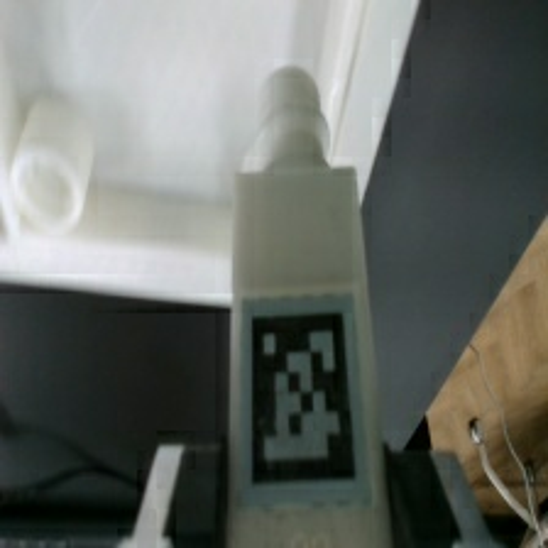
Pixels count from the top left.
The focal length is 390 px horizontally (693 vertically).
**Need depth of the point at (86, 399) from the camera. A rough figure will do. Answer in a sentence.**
The z-distance from the camera to the point at (86, 399) is 35 cm.

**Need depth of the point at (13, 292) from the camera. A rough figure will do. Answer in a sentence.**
The z-distance from the camera to the point at (13, 292) is 27 cm.

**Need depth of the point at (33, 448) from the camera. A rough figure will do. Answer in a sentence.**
The z-distance from the camera to the point at (33, 448) is 38 cm.

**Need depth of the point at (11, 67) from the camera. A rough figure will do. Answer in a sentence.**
The z-distance from the camera to the point at (11, 67) is 19 cm.

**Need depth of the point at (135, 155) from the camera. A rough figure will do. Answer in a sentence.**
The z-distance from the camera to the point at (135, 155) is 22 cm.

